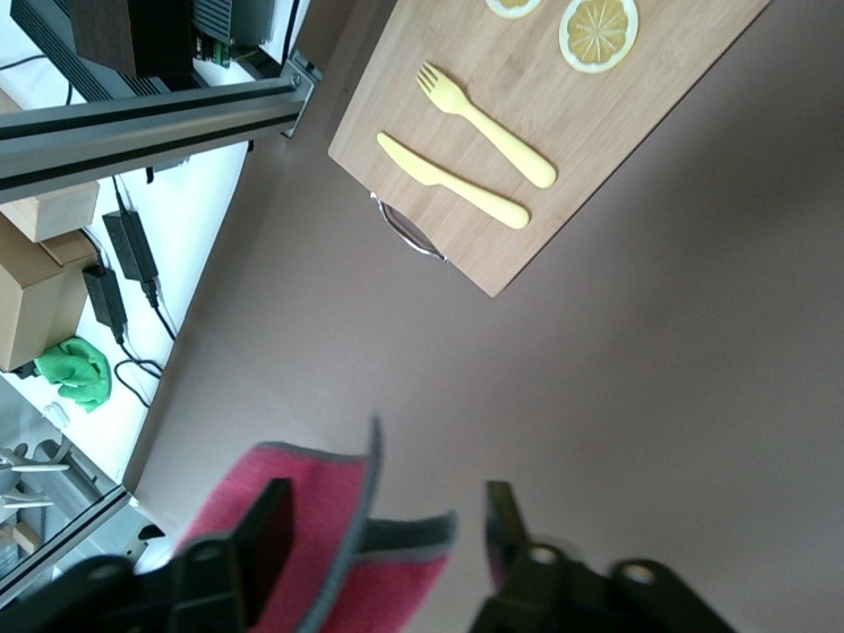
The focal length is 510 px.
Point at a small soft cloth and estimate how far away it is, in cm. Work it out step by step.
Location: (74, 365)
Edge pixels: (55, 346), (105, 400)
Span in pixels = sqrt((105 - 55)**2 + (400 - 346)**2) = 74 px
Actual span ~ 14.5 cm
Distance from the camera = focal length * actual span / span in pixels = 510 * 14.5 / 74 = 99.9 cm
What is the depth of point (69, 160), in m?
0.35
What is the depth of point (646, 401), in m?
0.53
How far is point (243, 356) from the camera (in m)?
0.80
